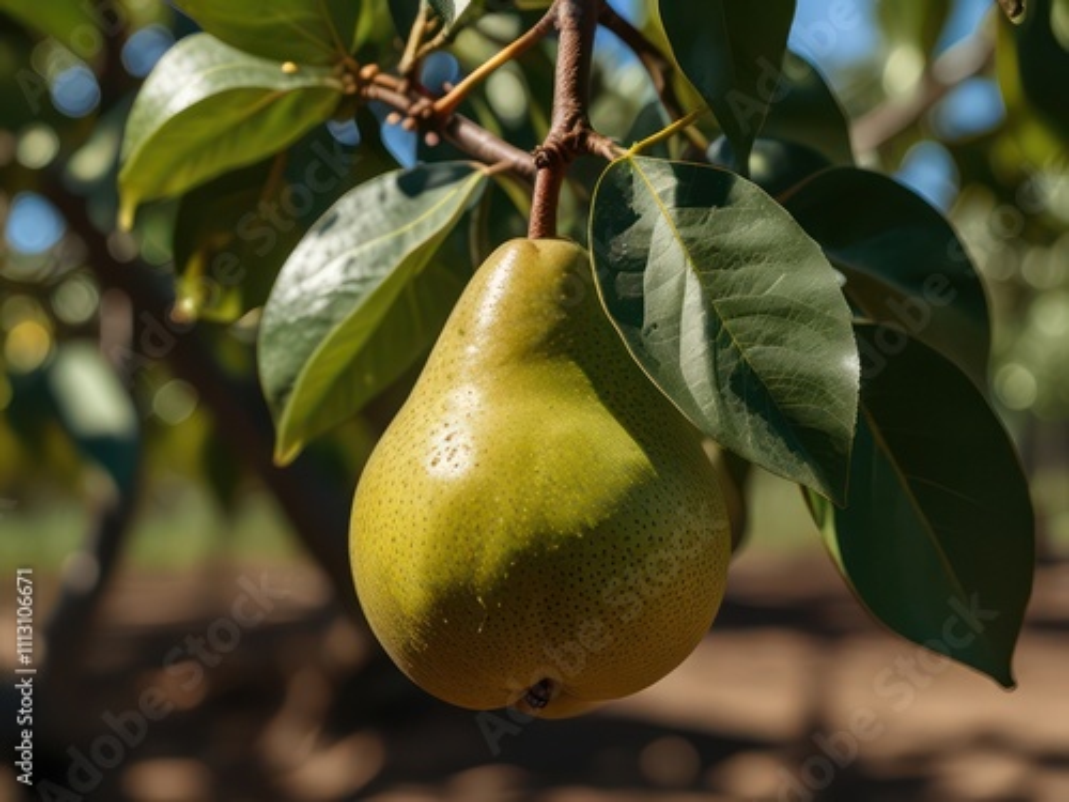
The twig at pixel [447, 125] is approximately 0.2 in in width.
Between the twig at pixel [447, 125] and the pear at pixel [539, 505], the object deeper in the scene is the twig.
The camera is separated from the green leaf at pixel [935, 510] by 18.3 in.
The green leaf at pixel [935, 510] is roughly 1.8 in across.
